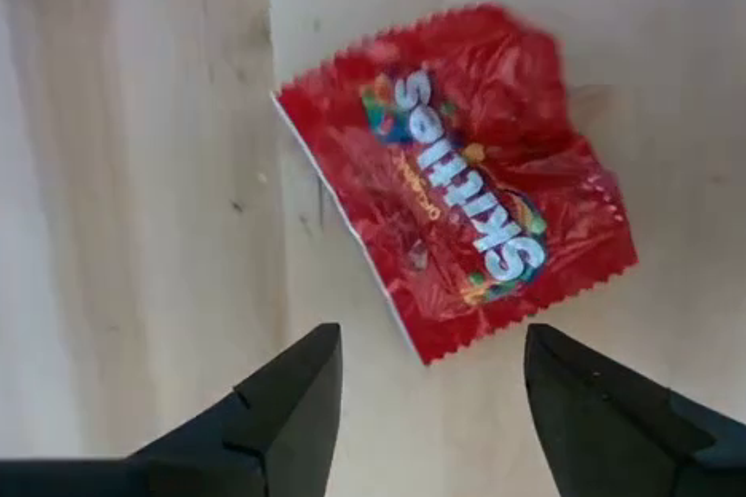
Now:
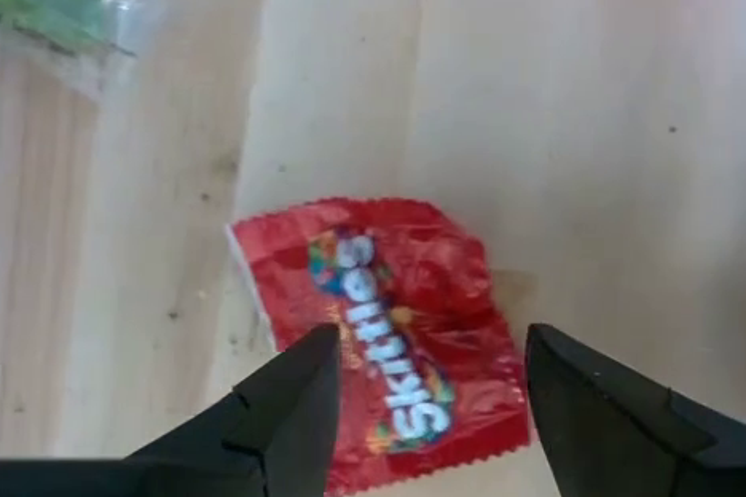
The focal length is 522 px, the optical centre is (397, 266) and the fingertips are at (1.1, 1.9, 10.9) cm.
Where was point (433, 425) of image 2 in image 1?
[529, 261]
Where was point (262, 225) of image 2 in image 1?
[307, 86]
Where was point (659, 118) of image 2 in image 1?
out of view
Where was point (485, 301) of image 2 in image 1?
[561, 123]
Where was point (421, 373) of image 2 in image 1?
[507, 205]
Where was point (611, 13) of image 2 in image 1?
out of view
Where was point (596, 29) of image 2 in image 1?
out of view
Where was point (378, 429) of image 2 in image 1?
[471, 277]
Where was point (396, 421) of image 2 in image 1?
[489, 264]
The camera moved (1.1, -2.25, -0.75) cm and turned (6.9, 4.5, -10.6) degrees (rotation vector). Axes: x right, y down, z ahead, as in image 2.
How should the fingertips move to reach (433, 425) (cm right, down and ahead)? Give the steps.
In image 1: (529, 261)
Lens distortion: small
Corrected for the turn = (529, 261) rotated by (-6.9, -4.5, 10.6) degrees = (480, 344)
Parallax in y = 344 - 425 = -81 px
Pixels from centre = 344 - 266 = 78 px
Depth = (focal length * move down - pixels from centre * move ahead) / parallax = (522 * (-2.25) - 78 * (-0.75)) / (-81) = (-1174.5 - (-58.5)) / (-81) = -1116 / (-81) = 13.8 cm
Right of the camera = (x - centre x) * depth / focal length = (433 - 397) * 13.8 / 522 = 1.0 cm
Down from the camera = (y - centre y) * depth / focal length = (425 - 266) * 13.8 / 522 = 4.2 cm
Offset = (right, down, depth) - fingertips = (1.0, 4.2, 13.8) - (1.1, 1.9, 10.9) = (-0.1, 2.3, 2.9) cm
If I closed now, would that point be between the fingertips? no
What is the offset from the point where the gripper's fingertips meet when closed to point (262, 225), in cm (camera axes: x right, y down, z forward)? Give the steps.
In image 1: (307, 86)
Lens distortion: small
Corrected for the turn = (307, 86) rotated by (-6.9, -4.5, 10.6) degrees = (297, 135)
Parallax in y = 135 - 225 = -90 px
Pixels from centre = 135 - 266 = -131 px
Depth = (focal length * move down - pixels from centre * move ahead) / parallax = (522 * (-2.25) - (-131) * (-0.75)) / (-90) = (-1174.5 - 98.25) / (-90) = -1272.75 / (-90) = 14.1 cm
Right of the camera = (x - centre x) * depth / focal length = (262 - 397) * 14.1 / 522 = -3.6 cm
Down from the camera = (y - centre y) * depth / focal length = (225 - 266) * 14.1 / 522 = -1.1 cm
Offset = (right, down, depth) - fingertips = (-3.6, -1.1, 14.1) - (1.1, 1.9, 10.9) = (-4.7, -3.0, 3.2) cm
If I closed now, would that point be between the fingertips? no
